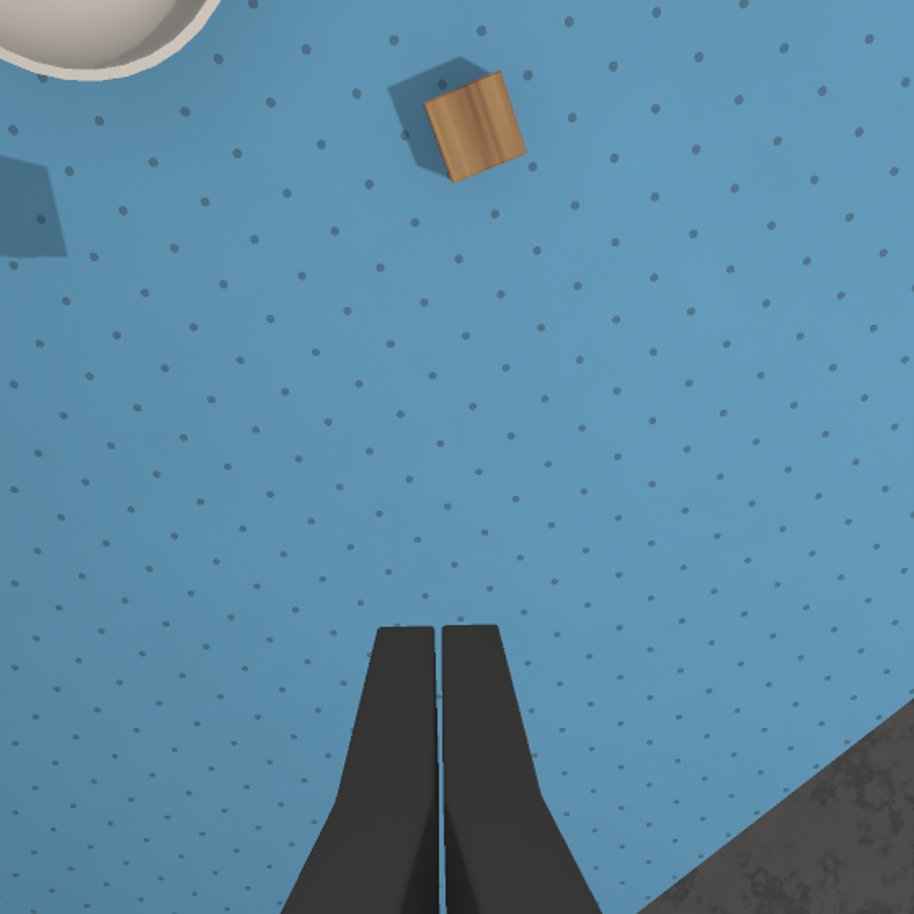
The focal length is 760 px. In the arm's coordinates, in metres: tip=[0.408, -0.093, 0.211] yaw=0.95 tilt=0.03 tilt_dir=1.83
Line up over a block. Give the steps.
Block: at (475, 126)
Going straight down, the gripper lands at: (424, 301)
Gap right in the image ≈ 0.018 m
Gap up in the image ≈ 0.061 m
Image right, in the arm's axes = (cos(yaw), sin(yaw)) = (cos(0.95), sin(0.95)) = (0.582, 0.813)
Image up, in the arm's axes = (-sin(yaw), cos(yaw)) = (-0.813, 0.582)
Move = gap right * image right + gap up * image up = 0.018 * (0.582, 0.813) + 0.061 * (-0.813, 0.582) = (-0.039, 0.050) m
New position = tip + move = (0.408, -0.093) + (-0.039, 0.050) = (0.369, -0.043) m
Distance to move = sqrt((-0.039)^2 + 0.050^2) = 0.063 m
Lined up before moving (within 0.02 m)? 0.063 >= 0.02, so no
